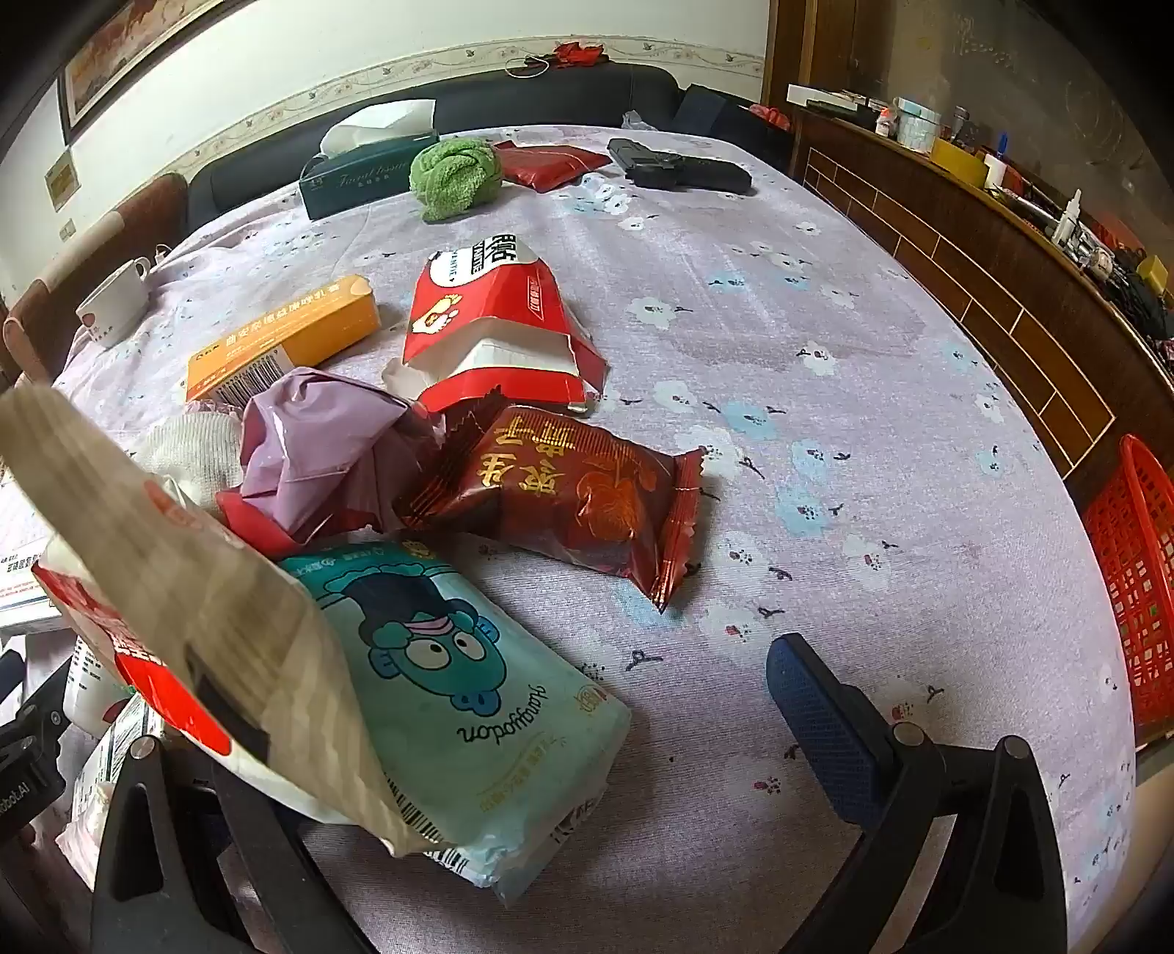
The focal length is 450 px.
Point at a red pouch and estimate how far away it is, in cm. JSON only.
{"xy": [527, 478], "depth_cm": 10.6}
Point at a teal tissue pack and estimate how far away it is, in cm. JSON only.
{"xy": [495, 740], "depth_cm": 7.5}
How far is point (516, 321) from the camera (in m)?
0.149
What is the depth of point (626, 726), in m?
0.087
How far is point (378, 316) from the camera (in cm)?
18.3
